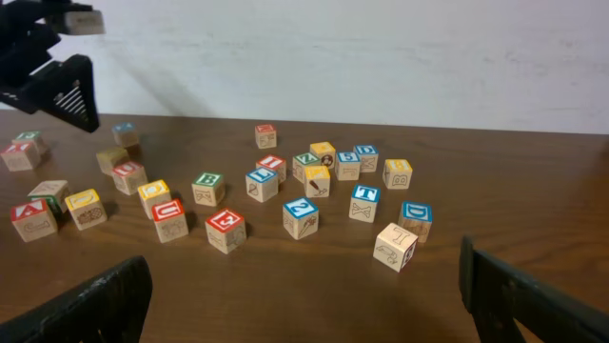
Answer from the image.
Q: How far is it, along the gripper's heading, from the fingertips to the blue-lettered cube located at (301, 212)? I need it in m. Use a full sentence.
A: Along the tool axis, the blue-lettered cube located at (301, 212) sits beyond the tool tip by 0.210m.
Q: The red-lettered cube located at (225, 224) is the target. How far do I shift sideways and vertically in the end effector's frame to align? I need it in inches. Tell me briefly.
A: You'd move 3.1in to the left and 4.3in down.
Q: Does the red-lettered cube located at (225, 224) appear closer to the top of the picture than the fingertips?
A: Yes.
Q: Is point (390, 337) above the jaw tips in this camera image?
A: No.
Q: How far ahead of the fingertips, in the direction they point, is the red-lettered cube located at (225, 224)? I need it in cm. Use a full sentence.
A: The red-lettered cube located at (225, 224) lies ahead of the gripper tips, along the gripper axis, by 19.1cm.
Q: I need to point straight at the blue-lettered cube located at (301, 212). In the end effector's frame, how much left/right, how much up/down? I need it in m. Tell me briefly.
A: Go 0.002m to the left and 0.107m down.
